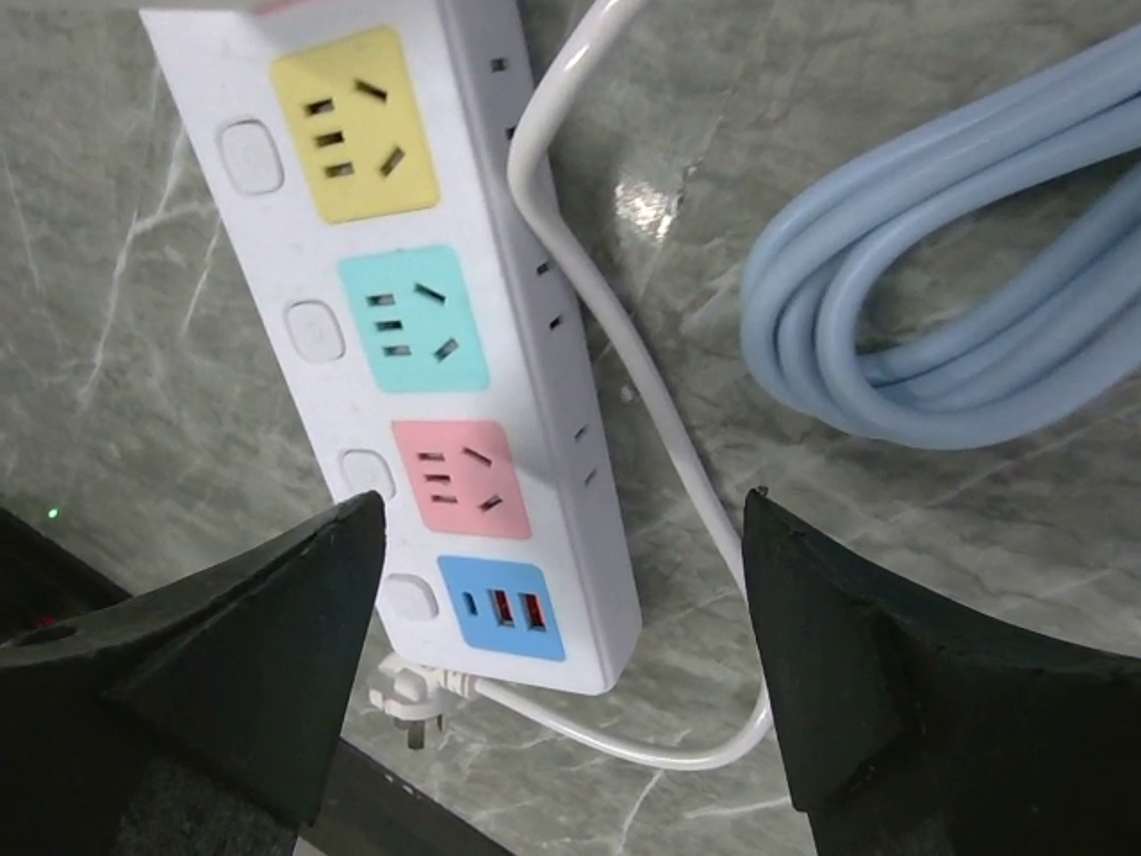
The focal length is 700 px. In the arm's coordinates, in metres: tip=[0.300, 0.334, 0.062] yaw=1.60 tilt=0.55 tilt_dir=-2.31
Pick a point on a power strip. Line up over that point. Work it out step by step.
Power strip: at (350, 123)
Spot straight below the gripper: (635, 416)
Gap right in the image: about -0.053 m
Gap up in the image: about 0.074 m
Image right, in the arm's axes = (cos(yaw), sin(yaw)) = (cos(1.60), sin(1.60)) = (-0.029, 1.000)
Image up, in the arm's axes = (-sin(yaw), cos(yaw)) = (-1.000, -0.029)
Move = gap right * image right + gap up * image up = -0.053 * (-0.029, 1.000) + 0.074 * (-1.000, -0.029) = (-0.072, -0.055) m
New position = tip + move = (0.300, 0.334) + (-0.072, -0.055) = (0.228, 0.279) m
Distance to move = sqrt((-0.072)^2 + (-0.055)^2) = 0.091 m
Lined up before the move (within 0.02 m)? 0.091 >= 0.02, so no
